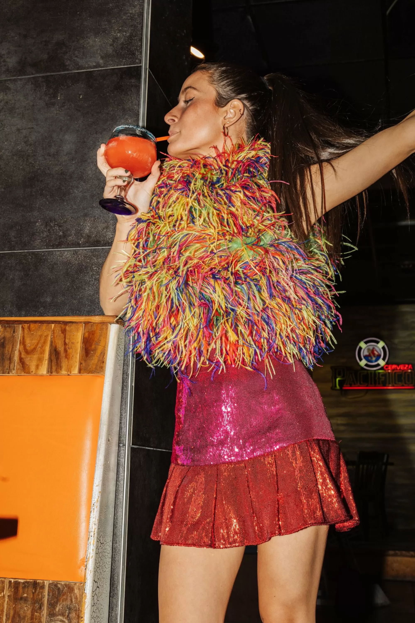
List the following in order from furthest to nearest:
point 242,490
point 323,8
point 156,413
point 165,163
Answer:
point 323,8 → point 156,413 → point 165,163 → point 242,490

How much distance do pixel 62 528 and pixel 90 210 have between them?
995 mm

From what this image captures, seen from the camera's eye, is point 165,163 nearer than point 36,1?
Yes

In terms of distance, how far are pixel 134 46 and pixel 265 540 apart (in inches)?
65.9

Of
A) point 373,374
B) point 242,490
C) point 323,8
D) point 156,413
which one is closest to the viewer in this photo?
point 242,490

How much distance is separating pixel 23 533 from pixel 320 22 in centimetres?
330

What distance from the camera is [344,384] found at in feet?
30.9

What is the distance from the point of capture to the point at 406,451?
29.4 ft

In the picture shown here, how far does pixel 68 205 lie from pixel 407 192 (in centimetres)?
107

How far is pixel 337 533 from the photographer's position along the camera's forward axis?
473 centimetres

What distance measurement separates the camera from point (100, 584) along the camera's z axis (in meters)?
1.40

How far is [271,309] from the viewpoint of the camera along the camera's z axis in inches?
49.6

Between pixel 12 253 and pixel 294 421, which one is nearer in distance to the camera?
pixel 294 421

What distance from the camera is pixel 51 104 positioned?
6.38ft

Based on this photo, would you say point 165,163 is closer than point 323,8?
Yes

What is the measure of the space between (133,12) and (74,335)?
1.25 meters

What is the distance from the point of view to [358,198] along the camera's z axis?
5.23ft

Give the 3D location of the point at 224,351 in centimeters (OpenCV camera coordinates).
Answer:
(4, 9, 126)

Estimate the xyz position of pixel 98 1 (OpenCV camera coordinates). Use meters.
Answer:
(-0.40, -1.13, 2.00)

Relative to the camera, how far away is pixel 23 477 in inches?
53.7

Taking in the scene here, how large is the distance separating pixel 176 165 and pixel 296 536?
93 cm

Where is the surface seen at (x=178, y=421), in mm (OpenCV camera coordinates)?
(-72, 272, 1354)

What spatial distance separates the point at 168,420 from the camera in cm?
192
